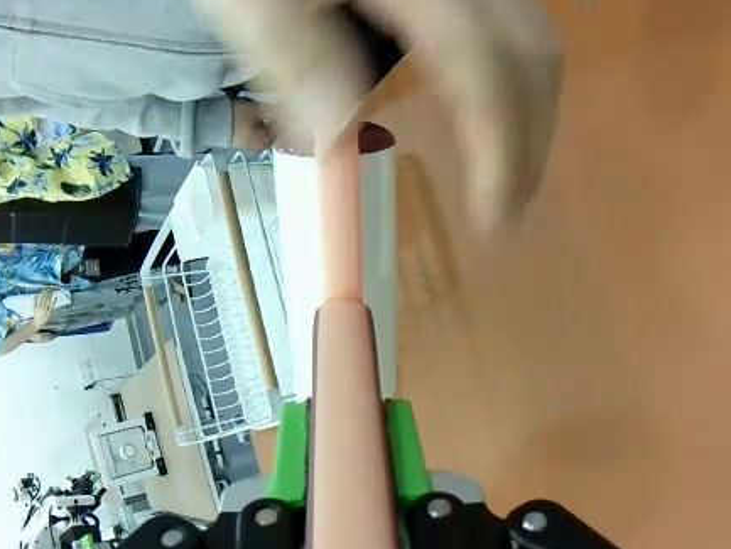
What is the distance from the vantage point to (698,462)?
37.3cm

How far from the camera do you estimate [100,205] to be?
5.759 ft

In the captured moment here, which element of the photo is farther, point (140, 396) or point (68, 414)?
point (68, 414)

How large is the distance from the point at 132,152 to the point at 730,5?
1.775m

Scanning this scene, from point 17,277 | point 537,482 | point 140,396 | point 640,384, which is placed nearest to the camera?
point 640,384

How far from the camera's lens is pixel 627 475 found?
16.71 inches

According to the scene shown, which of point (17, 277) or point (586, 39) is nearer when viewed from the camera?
point (586, 39)

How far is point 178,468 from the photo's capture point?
204.6 centimetres

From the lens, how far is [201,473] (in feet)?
5.955

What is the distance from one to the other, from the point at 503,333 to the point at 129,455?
2.092 meters

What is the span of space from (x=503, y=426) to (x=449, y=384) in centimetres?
7.6

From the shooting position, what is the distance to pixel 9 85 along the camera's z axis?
0.548m

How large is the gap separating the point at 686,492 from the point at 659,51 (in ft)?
1.018

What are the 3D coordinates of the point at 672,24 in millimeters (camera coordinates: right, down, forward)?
(207, -169, 354)

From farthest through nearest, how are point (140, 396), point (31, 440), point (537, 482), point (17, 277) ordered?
point (31, 440) > point (140, 396) > point (17, 277) > point (537, 482)

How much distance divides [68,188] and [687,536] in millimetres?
1760

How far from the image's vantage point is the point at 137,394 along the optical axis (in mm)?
2411

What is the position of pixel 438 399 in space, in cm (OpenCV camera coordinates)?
(7.3, 12.6, 60.7)

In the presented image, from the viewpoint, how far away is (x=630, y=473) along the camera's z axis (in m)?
0.421

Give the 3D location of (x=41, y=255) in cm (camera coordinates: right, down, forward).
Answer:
(-121.9, -7.7, 208.8)

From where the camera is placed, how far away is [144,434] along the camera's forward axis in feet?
7.467

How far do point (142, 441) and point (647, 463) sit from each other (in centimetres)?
221.8

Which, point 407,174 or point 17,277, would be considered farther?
point 17,277
